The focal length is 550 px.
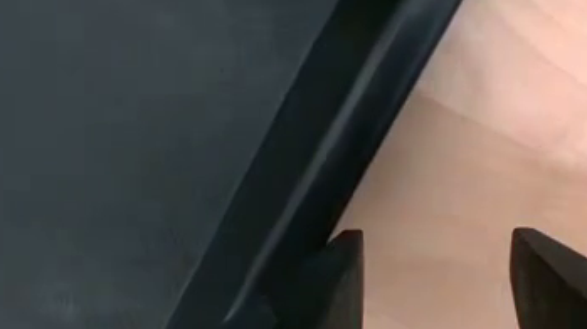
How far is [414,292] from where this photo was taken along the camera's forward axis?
116 mm

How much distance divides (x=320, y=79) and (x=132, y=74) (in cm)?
4.2

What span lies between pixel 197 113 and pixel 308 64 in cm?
2.6

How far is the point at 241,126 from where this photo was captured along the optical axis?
0.389ft

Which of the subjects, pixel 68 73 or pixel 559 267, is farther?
pixel 68 73

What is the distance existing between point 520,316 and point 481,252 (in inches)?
0.81

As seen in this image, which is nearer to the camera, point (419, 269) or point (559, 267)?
point (559, 267)

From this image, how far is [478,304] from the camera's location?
11.4cm

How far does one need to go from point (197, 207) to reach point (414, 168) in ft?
0.157

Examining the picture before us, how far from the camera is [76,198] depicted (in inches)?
5.10

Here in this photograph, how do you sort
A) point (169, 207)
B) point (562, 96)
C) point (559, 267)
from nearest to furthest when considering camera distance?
1. point (559, 267)
2. point (562, 96)
3. point (169, 207)

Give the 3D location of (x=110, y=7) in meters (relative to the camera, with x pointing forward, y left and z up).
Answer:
(0.122, 0.038, 0.033)

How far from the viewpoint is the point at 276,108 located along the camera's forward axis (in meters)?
0.116

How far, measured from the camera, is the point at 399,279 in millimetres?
117

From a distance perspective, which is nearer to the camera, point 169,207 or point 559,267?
point 559,267

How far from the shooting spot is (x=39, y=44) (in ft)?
0.416

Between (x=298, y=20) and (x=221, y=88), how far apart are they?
22 mm

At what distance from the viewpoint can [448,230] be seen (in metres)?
0.113

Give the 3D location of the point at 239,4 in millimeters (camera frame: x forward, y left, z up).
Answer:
(115, 11, 33)

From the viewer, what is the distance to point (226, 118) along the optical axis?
11.9 cm

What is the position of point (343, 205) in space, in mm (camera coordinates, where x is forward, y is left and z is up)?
(113, -11, -9)

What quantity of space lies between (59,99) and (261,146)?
4.6 cm

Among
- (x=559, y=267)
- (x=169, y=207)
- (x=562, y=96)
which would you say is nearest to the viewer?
(x=559, y=267)
